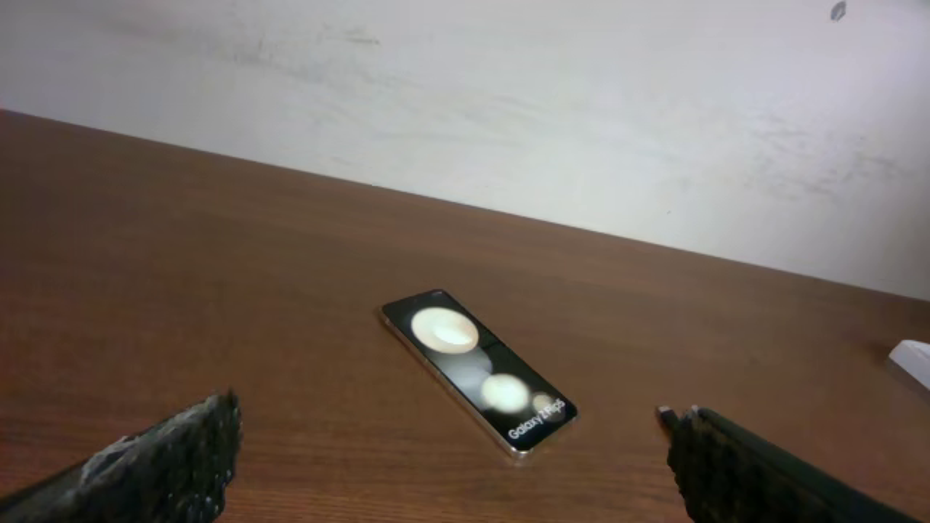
Q: left or right of the gripper, the phone at (520, 408)? Format: JSON
A: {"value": "right"}
Q: Would the hand remain short of the phone at (520, 408) following a 3 inches forward move along its axis? Format: JSON
A: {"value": true}
